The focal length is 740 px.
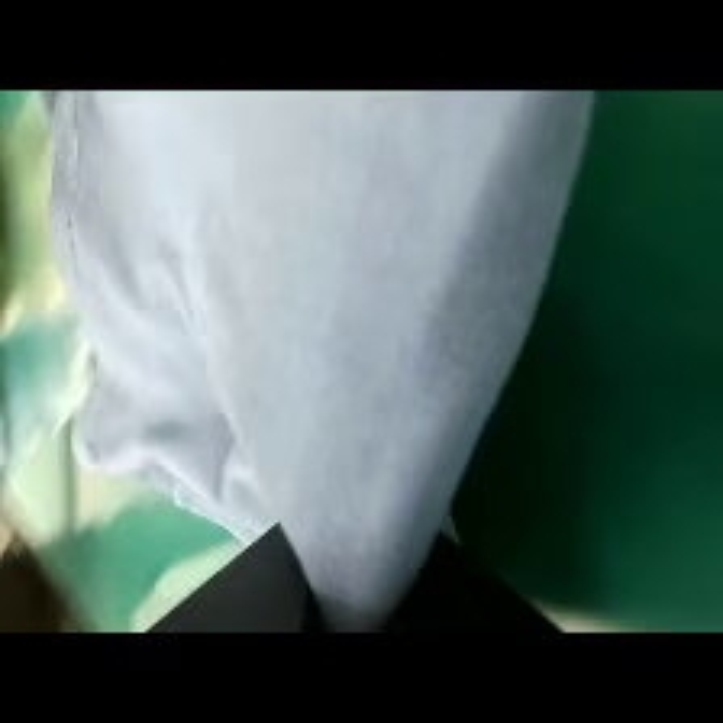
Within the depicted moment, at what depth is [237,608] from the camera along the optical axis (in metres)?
0.11

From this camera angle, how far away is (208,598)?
0.11 m
